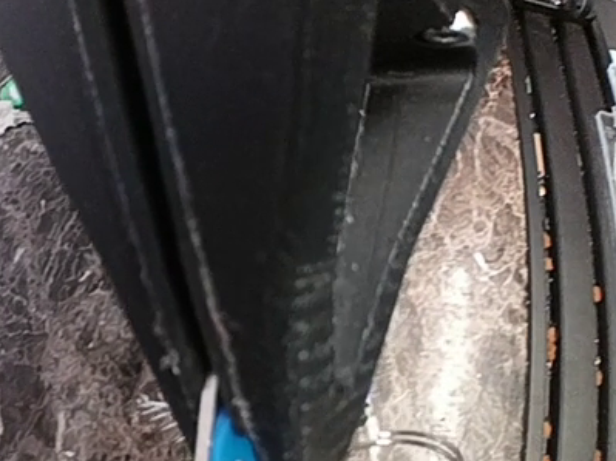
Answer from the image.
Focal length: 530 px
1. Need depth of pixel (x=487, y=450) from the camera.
21.2 centimetres
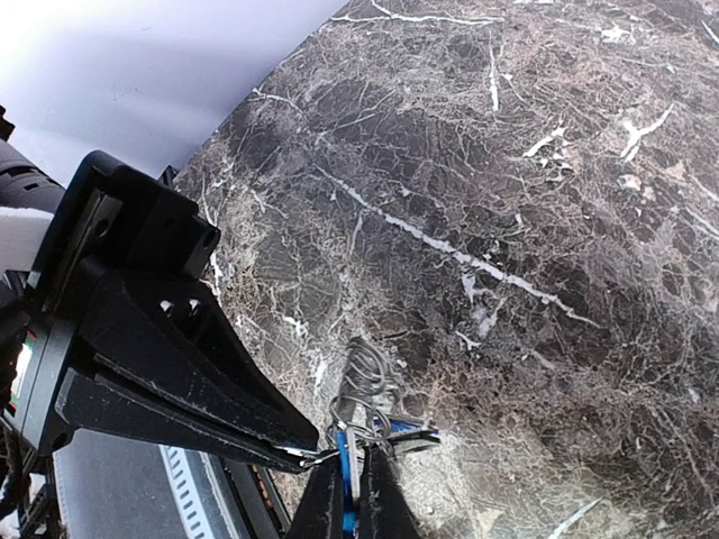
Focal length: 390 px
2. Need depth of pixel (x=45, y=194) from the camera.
10.9 centimetres
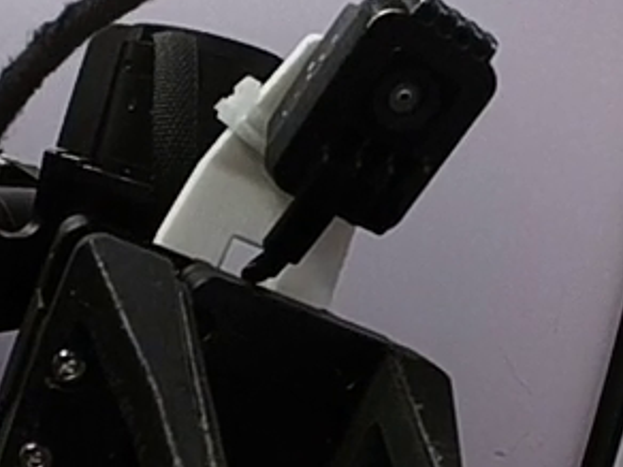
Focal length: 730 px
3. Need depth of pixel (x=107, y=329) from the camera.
13.4 centimetres
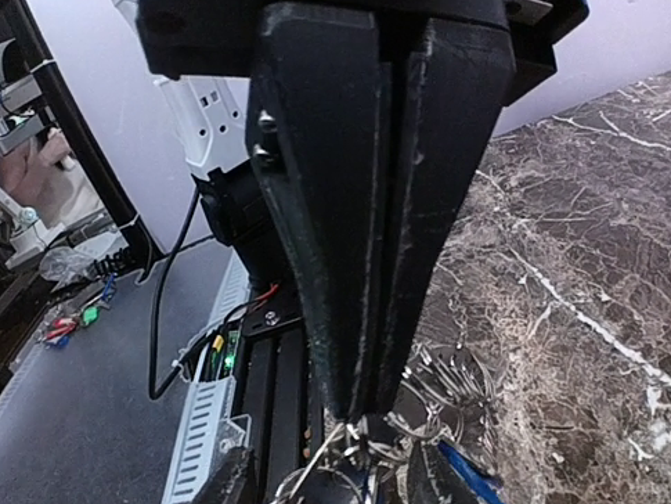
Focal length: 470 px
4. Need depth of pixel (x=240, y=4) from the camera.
7.4 centimetres
